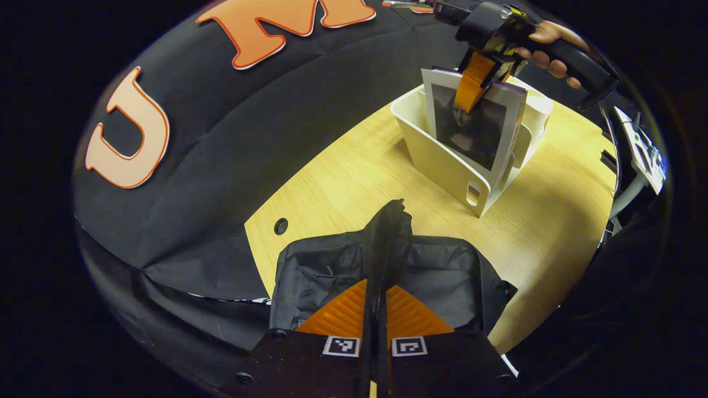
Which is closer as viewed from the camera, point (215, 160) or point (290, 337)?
point (290, 337)

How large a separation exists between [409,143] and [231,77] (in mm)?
425

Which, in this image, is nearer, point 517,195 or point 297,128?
point 517,195

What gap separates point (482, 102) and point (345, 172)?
41.3cm

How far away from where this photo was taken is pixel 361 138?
58.9 centimetres

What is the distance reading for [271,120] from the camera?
429mm

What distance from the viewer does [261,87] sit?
345mm

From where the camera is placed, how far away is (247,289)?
0.788 metres

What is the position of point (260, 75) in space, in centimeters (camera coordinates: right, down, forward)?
(-21.1, -30.6, 31.9)

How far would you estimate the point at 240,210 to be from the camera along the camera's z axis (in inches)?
23.05

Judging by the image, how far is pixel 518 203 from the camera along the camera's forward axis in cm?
32.6

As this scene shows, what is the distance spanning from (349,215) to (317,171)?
0.207 metres

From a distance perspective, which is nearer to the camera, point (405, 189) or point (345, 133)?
point (405, 189)

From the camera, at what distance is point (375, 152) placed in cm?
54.3

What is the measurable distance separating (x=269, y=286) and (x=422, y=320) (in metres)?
0.515

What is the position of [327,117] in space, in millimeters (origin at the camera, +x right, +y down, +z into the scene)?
(-79, -265, 519)

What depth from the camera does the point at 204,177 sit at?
1.390 ft
